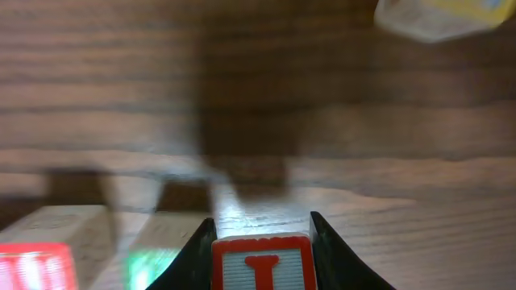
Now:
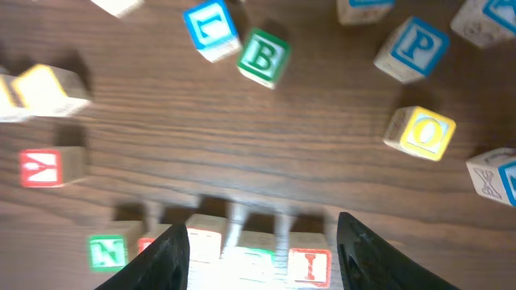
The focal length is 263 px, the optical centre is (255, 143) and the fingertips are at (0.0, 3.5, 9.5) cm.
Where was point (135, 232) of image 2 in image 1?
out of view
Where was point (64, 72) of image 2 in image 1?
out of view
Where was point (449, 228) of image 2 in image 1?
[489, 163]
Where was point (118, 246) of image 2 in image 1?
out of view
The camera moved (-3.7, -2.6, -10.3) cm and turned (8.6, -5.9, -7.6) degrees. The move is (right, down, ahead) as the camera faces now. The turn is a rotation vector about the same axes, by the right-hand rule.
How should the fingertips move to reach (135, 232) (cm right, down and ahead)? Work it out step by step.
Same point in image 1: out of view, so can't triangulate
Estimated depth ≈ 22.0 cm
Right of the camera = (x - centre x) · depth / focal length = (135 - 255) · 22.0 / 263 = -10.0 cm
Down from the camera = (y - centre y) · depth / focal length = (232 - 143) · 22.0 / 263 = 7.4 cm
From the fingertips = (right, down, depth) - fingertips = (-10.0, 7.4, 22.0) - (0.0, 3.5, 9.5) = (-10.0, 3.9, 12.5) cm
Would the fingertips close on that exact spot? no
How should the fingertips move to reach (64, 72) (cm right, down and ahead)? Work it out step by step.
Same point in image 1: out of view, so can't triangulate
Estimated depth ≈ 21.1 cm
Right of the camera ≈ -15.6 cm
Down from the camera ≈ -5.8 cm
From the fingertips = (right, down, depth) - fingertips = (-15.6, -5.8, 21.1) - (0.0, 3.5, 9.5) = (-15.6, -9.3, 11.6) cm
Would the fingertips close on that exact spot? no
